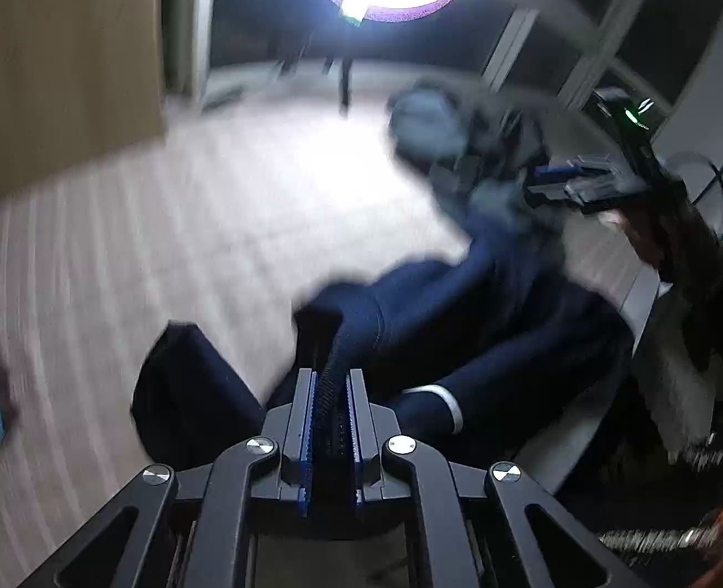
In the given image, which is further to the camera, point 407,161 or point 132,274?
point 407,161

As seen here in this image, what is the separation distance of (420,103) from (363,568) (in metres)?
0.614

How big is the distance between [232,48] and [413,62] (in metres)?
0.474

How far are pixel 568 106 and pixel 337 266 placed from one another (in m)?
1.541

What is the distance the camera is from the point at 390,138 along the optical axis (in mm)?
552

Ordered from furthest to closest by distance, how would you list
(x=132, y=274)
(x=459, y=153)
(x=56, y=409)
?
(x=459, y=153) → (x=132, y=274) → (x=56, y=409)

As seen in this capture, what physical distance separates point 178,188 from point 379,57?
0.592 metres

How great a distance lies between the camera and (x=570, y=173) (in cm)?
26.8

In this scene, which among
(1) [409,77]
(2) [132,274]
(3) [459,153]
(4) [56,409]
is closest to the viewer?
(4) [56,409]

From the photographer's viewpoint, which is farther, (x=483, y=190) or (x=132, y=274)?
(x=483, y=190)

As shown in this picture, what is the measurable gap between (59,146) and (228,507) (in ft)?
1.656

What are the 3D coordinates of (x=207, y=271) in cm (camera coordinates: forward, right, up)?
(33.3, -16.1, 2.3)

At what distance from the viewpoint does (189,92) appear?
0.455 metres

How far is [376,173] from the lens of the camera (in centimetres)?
49.2

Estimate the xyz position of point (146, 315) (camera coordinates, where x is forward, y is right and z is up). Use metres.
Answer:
(0.284, -0.209, -0.023)

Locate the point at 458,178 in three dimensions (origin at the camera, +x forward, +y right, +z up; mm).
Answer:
(484, 150, 173)

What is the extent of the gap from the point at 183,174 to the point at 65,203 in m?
0.175

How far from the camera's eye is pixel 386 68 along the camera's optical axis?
0.712 meters

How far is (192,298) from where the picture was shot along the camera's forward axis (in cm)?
31.2

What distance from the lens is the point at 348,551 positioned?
0.231 meters

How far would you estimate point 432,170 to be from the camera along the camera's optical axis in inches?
19.14

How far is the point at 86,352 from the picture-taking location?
243 millimetres

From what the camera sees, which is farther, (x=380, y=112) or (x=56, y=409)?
(x=380, y=112)
